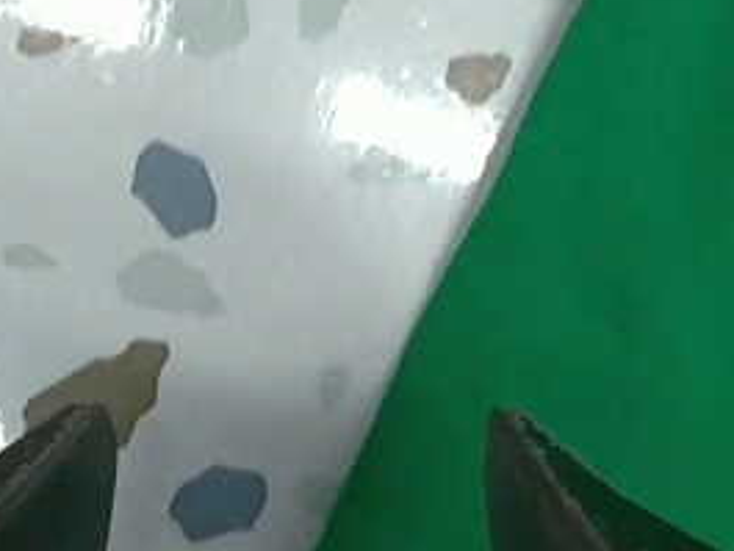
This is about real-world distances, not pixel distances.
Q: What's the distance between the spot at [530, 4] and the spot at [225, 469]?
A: 0.091 m
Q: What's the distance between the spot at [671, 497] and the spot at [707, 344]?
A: 0.027 m
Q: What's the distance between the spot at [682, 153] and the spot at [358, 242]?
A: 0.057 m
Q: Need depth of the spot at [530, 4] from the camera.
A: 0.179 m
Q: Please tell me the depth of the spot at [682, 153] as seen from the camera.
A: 0.182 m
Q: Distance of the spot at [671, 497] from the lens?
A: 0.186 m
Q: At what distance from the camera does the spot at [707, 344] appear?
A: 0.185 m
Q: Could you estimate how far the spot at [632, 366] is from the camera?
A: 0.183 m
